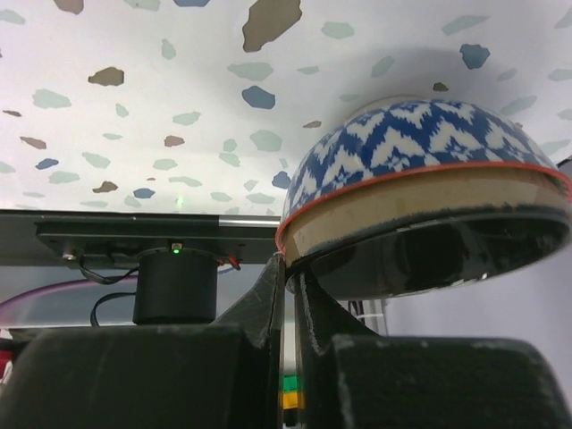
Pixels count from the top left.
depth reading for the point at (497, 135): 10.9 centimetres
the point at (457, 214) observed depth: 9.6 centimetres
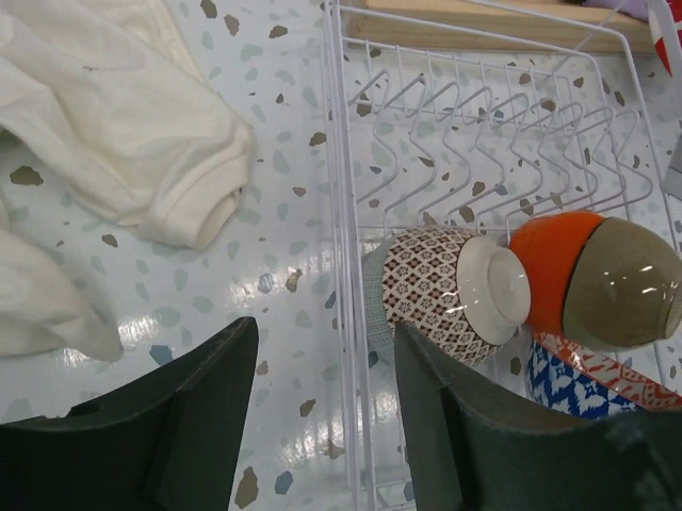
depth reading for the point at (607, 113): 47.8 centimetres
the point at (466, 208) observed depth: 39.1 centimetres
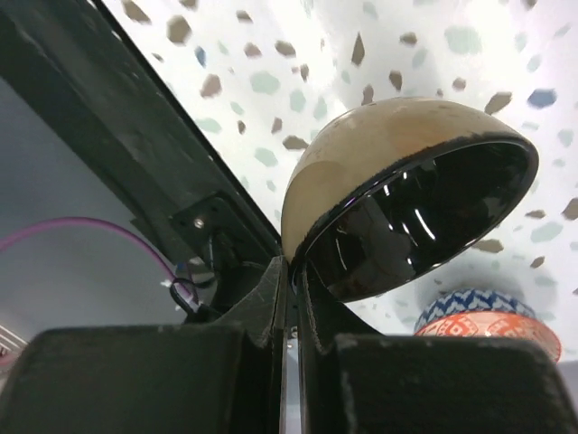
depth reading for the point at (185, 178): 30.9 centimetres
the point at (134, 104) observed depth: 27.3 centimetres
